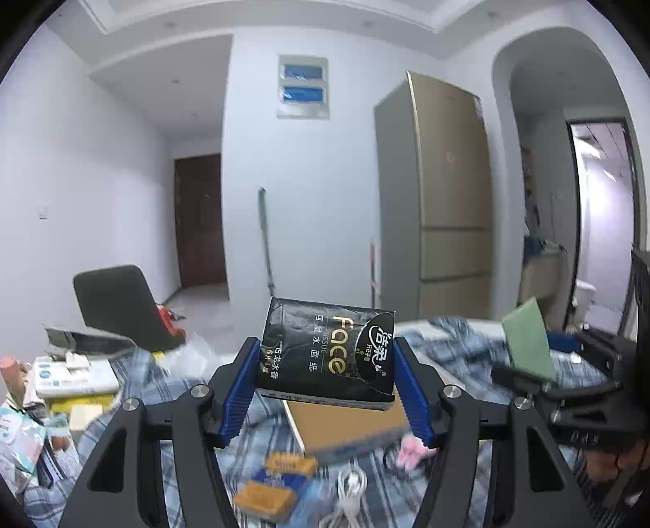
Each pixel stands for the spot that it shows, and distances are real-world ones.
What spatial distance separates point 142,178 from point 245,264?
2.298m

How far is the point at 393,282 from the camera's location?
57.40 inches

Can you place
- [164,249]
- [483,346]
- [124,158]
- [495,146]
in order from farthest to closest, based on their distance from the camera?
[164,249]
[124,158]
[495,146]
[483,346]

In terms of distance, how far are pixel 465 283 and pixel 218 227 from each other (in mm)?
3639

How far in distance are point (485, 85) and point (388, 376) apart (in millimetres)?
2079

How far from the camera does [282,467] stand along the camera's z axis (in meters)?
0.196

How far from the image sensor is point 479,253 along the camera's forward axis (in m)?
1.214

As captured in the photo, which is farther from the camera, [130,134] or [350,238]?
[130,134]

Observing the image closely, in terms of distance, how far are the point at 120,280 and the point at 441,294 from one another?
1422 mm

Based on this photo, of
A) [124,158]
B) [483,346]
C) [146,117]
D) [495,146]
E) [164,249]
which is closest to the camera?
[483,346]

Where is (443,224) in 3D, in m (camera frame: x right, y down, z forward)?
(0.575, -0.196, 1.127)

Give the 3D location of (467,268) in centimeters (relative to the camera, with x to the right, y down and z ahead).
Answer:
(76.1, 1.6, 120.6)

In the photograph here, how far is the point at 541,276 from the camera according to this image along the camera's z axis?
60.04 inches

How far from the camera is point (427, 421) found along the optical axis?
0.212ft

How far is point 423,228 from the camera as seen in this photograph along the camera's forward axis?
43.82 inches

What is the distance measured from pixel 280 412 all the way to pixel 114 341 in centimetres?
38.3

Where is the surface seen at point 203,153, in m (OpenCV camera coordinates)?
(-1.993, -1.841, 3.562)

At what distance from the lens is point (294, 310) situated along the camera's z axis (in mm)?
118

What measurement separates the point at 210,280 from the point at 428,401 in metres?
4.289

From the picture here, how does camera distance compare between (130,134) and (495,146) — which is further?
(130,134)

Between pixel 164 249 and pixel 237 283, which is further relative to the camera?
pixel 164 249

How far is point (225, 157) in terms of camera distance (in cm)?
130.2

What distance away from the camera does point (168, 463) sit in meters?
0.180
